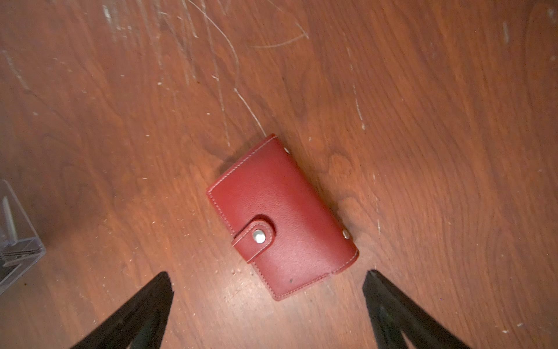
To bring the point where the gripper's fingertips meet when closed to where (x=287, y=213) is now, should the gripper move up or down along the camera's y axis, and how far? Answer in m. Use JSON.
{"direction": "up", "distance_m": 0.020}

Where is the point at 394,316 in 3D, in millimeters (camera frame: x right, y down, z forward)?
(48, 52, 74)

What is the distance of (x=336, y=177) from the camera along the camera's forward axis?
0.504 feet

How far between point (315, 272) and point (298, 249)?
0.02m

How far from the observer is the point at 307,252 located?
147mm

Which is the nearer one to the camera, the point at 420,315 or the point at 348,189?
the point at 420,315

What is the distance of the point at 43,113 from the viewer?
0.725 feet

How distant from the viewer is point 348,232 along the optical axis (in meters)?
0.16

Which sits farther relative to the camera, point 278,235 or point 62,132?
point 62,132

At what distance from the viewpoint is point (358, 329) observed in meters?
0.16

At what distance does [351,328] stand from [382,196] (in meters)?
0.11

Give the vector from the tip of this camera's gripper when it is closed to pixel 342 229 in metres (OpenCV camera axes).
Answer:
(0.057, -0.009, 0.052)

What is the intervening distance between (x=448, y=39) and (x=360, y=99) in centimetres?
6.0

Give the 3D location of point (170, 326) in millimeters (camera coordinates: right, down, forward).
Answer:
(-105, 158, 212)

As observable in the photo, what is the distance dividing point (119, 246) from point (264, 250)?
173 mm

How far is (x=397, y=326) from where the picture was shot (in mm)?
75

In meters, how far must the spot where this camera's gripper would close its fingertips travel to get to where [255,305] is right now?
0.11

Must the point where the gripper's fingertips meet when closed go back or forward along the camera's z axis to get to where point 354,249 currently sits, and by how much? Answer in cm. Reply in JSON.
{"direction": "forward", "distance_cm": 4.8}

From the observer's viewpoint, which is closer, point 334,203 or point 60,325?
point 334,203

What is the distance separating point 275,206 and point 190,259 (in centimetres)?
11.1

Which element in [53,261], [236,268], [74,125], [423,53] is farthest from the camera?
[53,261]

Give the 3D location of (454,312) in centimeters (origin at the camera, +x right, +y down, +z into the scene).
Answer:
(13.7, 9.7, 14.3)

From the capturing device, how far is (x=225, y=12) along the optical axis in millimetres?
158

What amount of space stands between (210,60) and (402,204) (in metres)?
0.18

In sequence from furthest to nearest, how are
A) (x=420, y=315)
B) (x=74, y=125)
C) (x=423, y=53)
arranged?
(x=74, y=125) → (x=423, y=53) → (x=420, y=315)

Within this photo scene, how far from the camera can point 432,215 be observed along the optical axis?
0.14m

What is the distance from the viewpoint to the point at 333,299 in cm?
16.6
